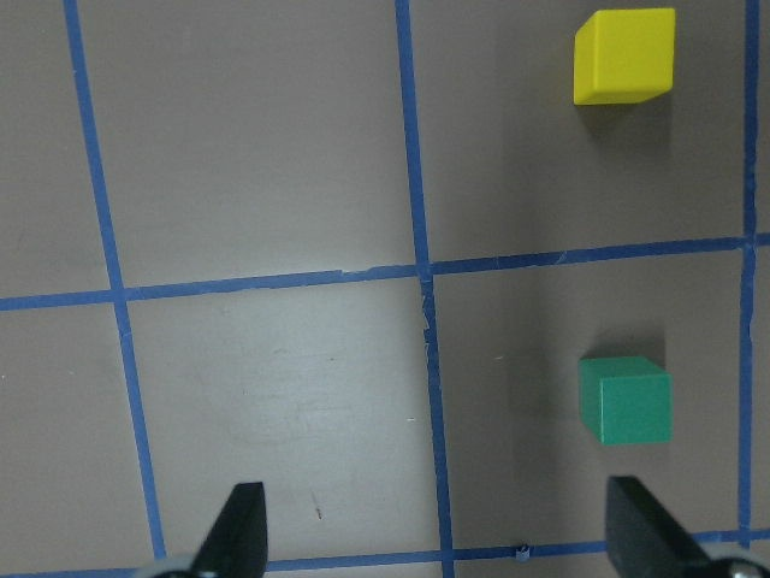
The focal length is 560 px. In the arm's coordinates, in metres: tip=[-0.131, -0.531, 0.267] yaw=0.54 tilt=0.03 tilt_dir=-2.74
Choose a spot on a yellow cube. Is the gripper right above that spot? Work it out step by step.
Yellow cube: at (623, 47)
Going straight down, the gripper lands at: (416, 326)
Error right in the image ≈ 0.131 m
Error up in the image ≈ 0.186 m
Image right, in the arm's axes = (cos(yaw), sin(yaw)) = (cos(0.54), sin(0.54)) = (0.858, 0.514)
Image up, in the arm's axes = (-sin(yaw), cos(yaw)) = (-0.514, 0.858)
Move = error right × image right + error up × image up = 0.131 × (0.858, 0.514) + 0.186 × (-0.514, 0.858) = (0.017, 0.227) m
Goal = tip + move = (-0.131, -0.531) + (0.017, 0.227) = (-0.114, -0.304) m
Length of the move = √(0.017² + 0.227²) = 0.228 m
Lined up (within 0.02 m)? 0.228 ≥ 0.02, so no
